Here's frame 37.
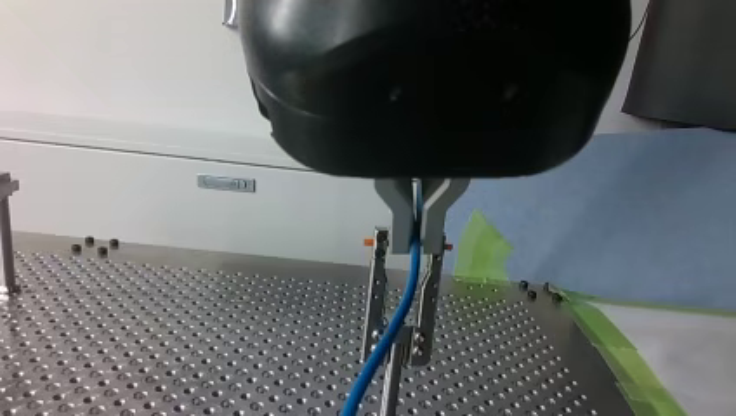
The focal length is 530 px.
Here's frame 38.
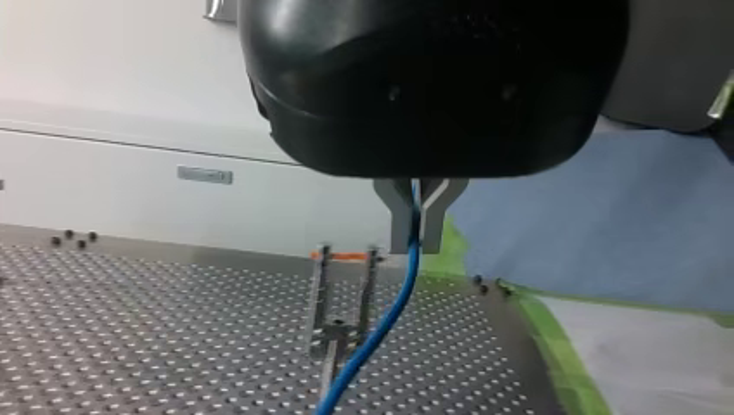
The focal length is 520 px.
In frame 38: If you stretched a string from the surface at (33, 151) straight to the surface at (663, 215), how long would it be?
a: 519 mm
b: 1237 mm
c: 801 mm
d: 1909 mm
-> b
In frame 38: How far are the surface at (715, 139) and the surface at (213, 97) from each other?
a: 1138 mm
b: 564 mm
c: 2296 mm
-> a
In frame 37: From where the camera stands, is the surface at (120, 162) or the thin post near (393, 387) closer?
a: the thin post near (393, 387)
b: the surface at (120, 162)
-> a
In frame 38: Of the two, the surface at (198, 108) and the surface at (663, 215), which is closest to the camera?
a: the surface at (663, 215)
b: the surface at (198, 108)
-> a
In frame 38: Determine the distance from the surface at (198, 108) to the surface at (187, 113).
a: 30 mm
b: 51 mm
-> a
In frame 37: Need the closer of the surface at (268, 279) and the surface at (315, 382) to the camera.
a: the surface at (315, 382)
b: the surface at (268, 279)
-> a
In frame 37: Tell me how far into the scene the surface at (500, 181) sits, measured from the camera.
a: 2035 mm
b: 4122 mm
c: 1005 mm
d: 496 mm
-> c
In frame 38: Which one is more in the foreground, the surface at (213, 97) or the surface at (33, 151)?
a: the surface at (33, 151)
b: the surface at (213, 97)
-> a
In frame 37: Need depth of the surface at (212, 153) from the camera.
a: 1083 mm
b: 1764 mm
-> a
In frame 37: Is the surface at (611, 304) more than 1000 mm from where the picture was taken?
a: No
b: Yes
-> a
